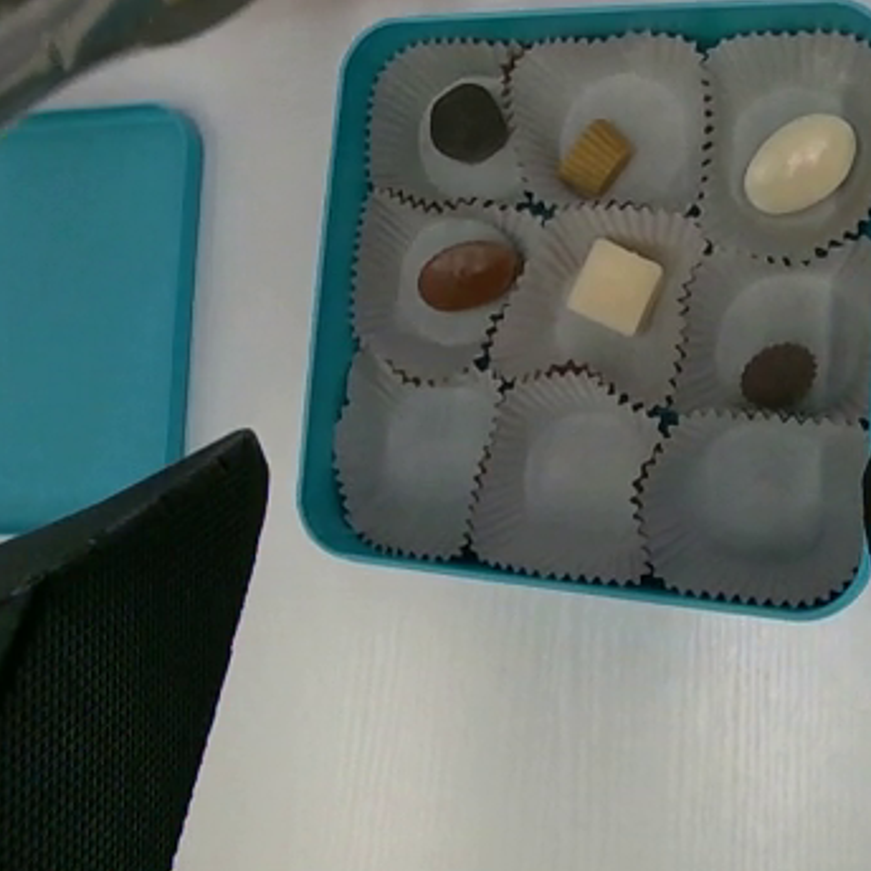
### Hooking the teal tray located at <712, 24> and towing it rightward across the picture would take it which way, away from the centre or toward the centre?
away from the centre

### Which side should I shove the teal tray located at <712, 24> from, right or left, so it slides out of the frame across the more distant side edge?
right

